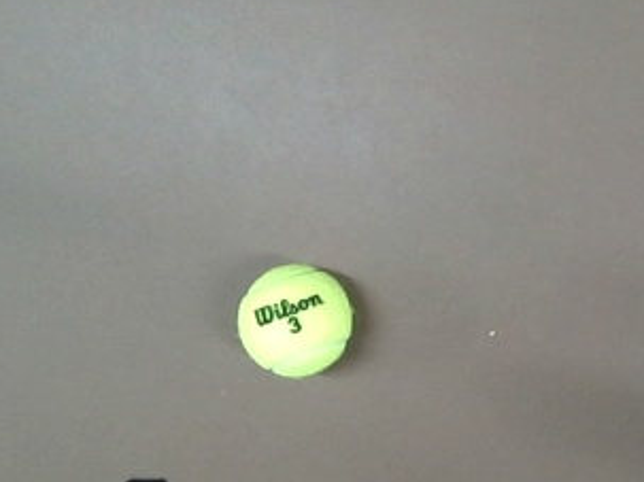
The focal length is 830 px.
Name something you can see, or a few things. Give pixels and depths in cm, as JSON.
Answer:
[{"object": "yellow-green tennis ball", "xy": [296, 319], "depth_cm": 49.6}]

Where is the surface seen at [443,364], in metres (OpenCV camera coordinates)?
(0.080, 0.081, 0.539)

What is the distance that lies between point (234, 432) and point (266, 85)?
0.760ft

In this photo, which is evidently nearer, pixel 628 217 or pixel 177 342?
pixel 628 217

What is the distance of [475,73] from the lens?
52.5cm

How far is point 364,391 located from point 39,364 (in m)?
0.22

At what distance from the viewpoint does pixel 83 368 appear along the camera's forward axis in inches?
23.29

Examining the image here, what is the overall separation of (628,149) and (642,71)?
0.05m

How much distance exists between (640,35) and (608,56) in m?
0.03

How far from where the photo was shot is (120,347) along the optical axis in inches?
23.04

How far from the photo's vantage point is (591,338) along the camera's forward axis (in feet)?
1.70

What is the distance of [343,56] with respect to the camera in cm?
54.2

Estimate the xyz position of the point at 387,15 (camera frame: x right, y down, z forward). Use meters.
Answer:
(0.043, -0.147, 0.535)

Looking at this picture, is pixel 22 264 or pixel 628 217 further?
pixel 22 264

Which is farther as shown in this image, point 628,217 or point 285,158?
point 285,158

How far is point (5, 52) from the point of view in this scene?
1.939ft

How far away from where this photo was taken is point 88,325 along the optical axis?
0.59 meters

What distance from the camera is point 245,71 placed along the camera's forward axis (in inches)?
21.92
